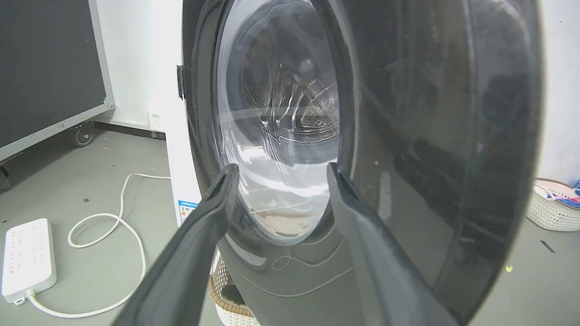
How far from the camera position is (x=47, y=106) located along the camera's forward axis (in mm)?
786

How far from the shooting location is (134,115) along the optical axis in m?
1.119

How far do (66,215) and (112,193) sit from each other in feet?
0.472

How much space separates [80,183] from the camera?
820 millimetres

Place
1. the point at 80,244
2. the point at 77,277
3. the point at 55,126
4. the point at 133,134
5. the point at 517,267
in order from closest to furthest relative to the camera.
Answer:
the point at 77,277
the point at 80,244
the point at 517,267
the point at 55,126
the point at 133,134

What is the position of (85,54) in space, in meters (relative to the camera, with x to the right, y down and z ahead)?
(-0.841, -0.434, 0.881)

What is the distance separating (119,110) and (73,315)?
38.11 inches

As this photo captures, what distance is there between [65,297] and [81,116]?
0.774m

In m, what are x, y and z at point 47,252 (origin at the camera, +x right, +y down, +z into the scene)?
(-0.626, 0.245, 0.543)

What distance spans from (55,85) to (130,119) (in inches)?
13.75

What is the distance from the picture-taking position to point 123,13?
88.4 cm

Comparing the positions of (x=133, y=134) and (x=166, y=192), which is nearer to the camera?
(x=166, y=192)

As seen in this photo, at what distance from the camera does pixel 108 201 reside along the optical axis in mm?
758

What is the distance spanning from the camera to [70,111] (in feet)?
2.886

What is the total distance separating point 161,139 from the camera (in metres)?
1.172

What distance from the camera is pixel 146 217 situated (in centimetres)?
72.2

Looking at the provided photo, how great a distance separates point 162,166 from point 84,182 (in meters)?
0.280

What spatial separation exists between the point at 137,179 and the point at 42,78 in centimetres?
48.6

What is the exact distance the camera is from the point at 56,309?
18.06 inches

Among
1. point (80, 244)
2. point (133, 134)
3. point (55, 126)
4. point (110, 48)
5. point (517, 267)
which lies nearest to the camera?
point (80, 244)

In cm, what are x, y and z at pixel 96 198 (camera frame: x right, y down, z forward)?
(-67.0, 14.2, 75.9)

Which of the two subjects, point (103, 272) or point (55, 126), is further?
point (55, 126)

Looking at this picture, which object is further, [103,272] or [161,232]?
[161,232]
